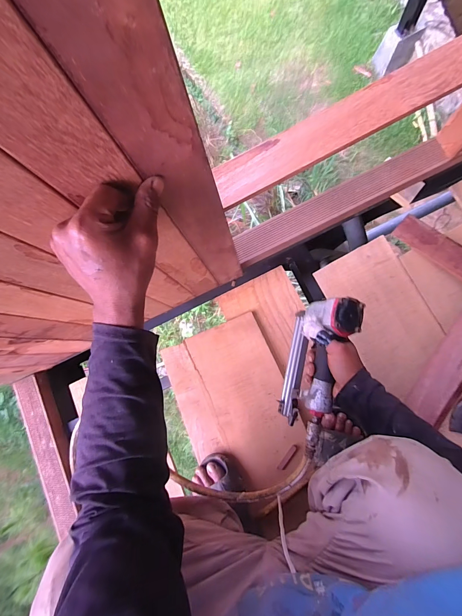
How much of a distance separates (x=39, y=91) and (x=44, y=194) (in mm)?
89

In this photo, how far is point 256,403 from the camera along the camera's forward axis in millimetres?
684

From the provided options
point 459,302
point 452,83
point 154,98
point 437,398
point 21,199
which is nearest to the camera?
point 154,98

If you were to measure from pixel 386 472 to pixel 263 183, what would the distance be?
38.0cm

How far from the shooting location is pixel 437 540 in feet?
0.73

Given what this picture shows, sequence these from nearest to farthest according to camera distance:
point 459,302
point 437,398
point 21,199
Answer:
point 21,199 → point 437,398 → point 459,302

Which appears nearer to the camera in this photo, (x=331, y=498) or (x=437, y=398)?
(x=331, y=498)

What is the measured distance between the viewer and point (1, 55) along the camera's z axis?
14.7 cm

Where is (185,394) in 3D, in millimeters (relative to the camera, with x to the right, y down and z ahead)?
(-114, 216, 714)

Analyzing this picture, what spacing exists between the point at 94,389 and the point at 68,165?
200 mm

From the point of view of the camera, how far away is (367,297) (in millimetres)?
685

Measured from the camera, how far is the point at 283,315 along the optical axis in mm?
718

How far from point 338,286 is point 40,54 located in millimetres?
661

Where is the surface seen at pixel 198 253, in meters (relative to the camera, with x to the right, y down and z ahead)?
(-0.055, -0.092, 0.485)

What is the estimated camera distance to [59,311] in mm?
465

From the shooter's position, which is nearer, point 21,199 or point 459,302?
point 21,199

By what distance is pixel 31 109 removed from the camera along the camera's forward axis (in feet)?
0.57

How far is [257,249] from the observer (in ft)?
2.22

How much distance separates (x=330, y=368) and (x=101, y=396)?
1.081 ft

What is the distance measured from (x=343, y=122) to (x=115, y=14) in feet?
1.18

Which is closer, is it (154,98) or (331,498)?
(154,98)

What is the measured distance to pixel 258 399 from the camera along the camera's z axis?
2.242ft

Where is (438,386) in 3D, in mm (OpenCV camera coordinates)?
(441, 167, 609)
